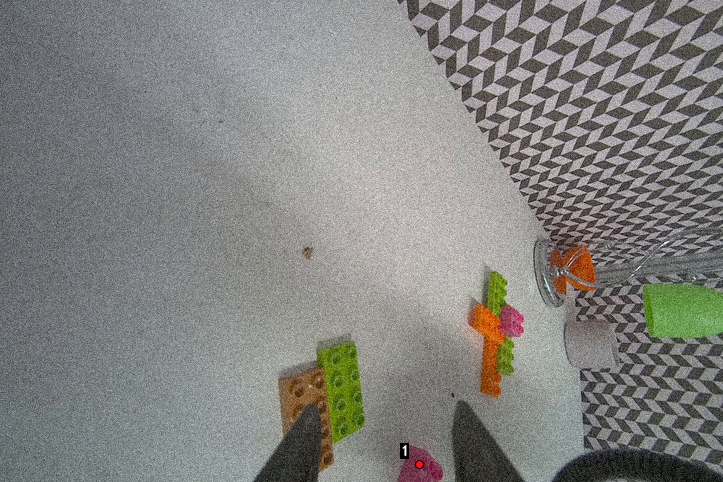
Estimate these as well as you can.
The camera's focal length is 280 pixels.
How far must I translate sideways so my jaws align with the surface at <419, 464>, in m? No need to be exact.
Right 0.05 m

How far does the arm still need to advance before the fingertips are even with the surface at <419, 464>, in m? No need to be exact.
0.08 m

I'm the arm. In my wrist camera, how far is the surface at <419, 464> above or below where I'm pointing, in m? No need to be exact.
Down 0.20 m

